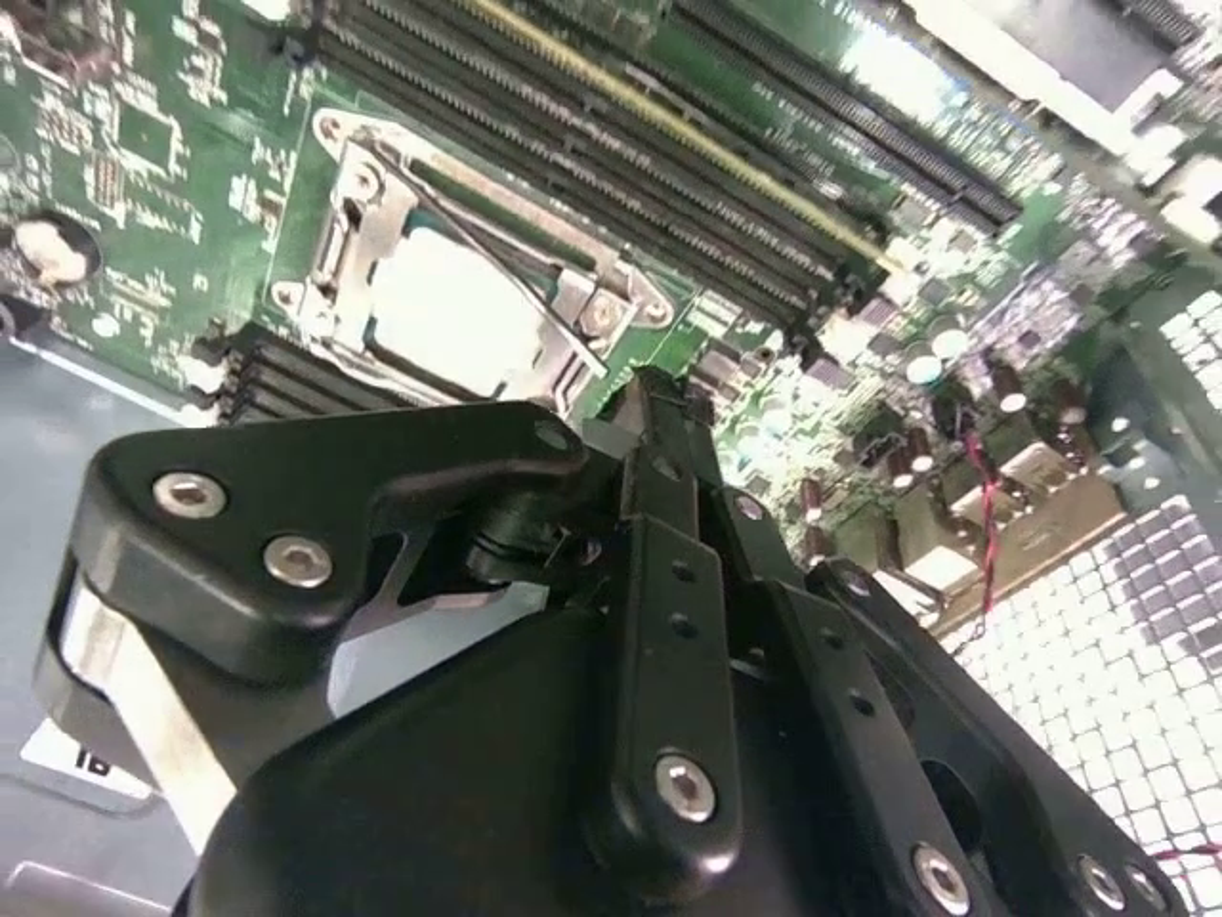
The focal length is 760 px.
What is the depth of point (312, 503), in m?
0.077
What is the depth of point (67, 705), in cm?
7.7
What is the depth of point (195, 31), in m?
0.176
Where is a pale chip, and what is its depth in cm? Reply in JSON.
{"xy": [449, 304], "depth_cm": 20.6}
